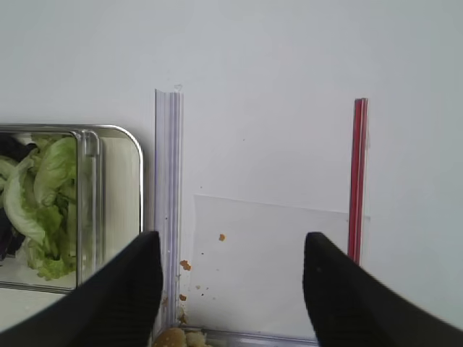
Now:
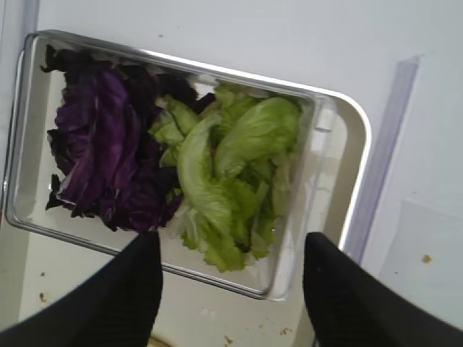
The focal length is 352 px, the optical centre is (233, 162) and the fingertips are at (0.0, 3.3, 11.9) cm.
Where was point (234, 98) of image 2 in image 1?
[47, 144]
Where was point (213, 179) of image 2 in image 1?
[32, 209]
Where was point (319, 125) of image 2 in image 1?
[85, 152]
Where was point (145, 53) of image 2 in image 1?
out of view
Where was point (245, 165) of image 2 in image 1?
[55, 193]
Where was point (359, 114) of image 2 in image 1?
[130, 136]
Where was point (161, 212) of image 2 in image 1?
[8, 243]
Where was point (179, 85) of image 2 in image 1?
[6, 142]
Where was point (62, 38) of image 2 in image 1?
out of view
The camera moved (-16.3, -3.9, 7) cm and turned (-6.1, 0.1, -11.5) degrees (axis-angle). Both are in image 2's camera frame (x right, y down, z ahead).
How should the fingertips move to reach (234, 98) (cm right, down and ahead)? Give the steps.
Match in image 1: (47, 144)
Lens distortion: small
Corrected for the turn = (47, 144) rotated by (6.1, -0.1, 11.5) degrees = (54, 69)
Shift in x = 54 - 234 = -180 px
Pixels from centre = 54 - 233 = -179 px
Depth = (focal length * move right - pixels from centre * move ahead) / shift = (352 * (-16.3) - (-179) * 7) / (-180) = (-5737.6 - (-1253)) / (-180) = -4484.6 / (-180) = 24.9 cm
Right of the camera = (x - centre x) * depth / focal length = (234 - 233) * 24.9 / 352 = 0.1 cm
Down from the camera = (y - centre y) * depth / focal length = (98 - 162) * 24.9 / 352 = -4.5 cm
Offset = (right, down, depth) - fingertips = (0.1, -4.5, 24.9) - (0.0, 3.3, 11.9) = (0.1, -7.8, 13.0) cm
Between the fingers? no
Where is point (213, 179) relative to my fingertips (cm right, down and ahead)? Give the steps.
Match in image 1: (32, 209)
Lens distortion: small
Corrected for the turn = (32, 209) rotated by (6.1, -0.1, 11.5) degrees = (30, 131)
Shift in x = 30 - 213 = -183 px
Pixels from centre = 30 - 233 = -203 px
Depth = (focal length * move right - pixels from centre * move ahead) / shift = (352 * (-16.3) - (-203) * 7) / (-183) = (-5737.6 - (-1421)) / (-183) = -4316.6 / (-183) = 23.6 cm
Right of the camera = (x - centre x) * depth / focal length = (213 - 233) * 23.6 / 352 = -1.3 cm
Down from the camera = (y - centre y) * depth / focal length = (179 - 162) * 23.6 / 352 = 1.1 cm
Offset = (right, down, depth) - fingertips = (-1.3, 1.1, 23.6) - (0.0, 3.3, 11.9) = (-1.3, -2.2, 11.7) cm
Between the fingers? no
